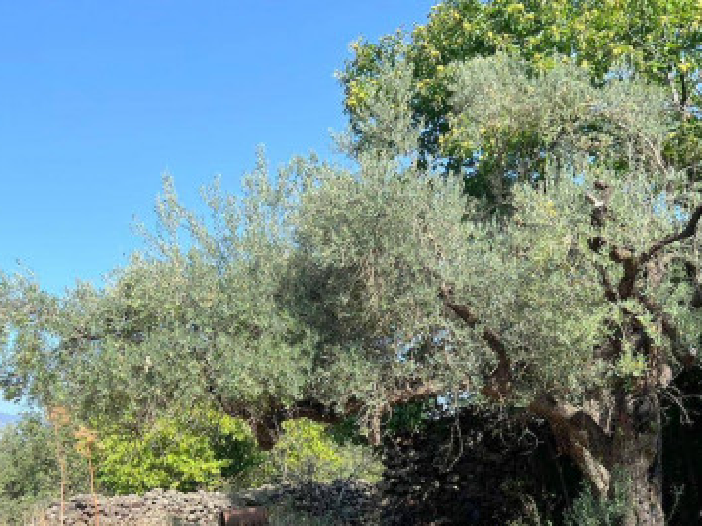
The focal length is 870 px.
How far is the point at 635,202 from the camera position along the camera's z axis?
7261 mm

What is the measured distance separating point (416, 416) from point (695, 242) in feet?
16.5

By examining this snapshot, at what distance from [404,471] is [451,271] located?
6774 mm

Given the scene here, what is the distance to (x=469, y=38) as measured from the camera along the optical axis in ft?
39.6

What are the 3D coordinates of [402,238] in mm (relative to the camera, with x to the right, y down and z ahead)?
(402, -186, 6905)

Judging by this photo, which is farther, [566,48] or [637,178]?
[566,48]

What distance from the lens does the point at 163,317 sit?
693 cm

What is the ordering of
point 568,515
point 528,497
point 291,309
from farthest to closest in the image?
point 528,497, point 568,515, point 291,309

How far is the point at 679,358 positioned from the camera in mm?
7349

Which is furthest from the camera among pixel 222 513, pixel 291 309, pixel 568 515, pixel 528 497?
pixel 222 513

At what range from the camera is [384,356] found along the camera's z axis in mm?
7201

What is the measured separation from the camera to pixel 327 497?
62.8 feet

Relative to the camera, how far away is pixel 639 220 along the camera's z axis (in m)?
6.86

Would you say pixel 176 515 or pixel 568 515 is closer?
pixel 568 515

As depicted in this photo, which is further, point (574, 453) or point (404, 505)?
point (404, 505)

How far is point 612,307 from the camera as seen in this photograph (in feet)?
20.8

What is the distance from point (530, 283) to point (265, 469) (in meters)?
17.5

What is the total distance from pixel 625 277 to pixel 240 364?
114 inches

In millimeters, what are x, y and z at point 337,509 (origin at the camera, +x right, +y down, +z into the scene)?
(-305, 5450, 18752)

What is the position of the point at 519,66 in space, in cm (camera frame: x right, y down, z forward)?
(181, -211, 971)

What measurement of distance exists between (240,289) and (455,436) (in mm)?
6176

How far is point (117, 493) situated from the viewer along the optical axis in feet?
70.1

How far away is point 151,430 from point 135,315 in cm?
110
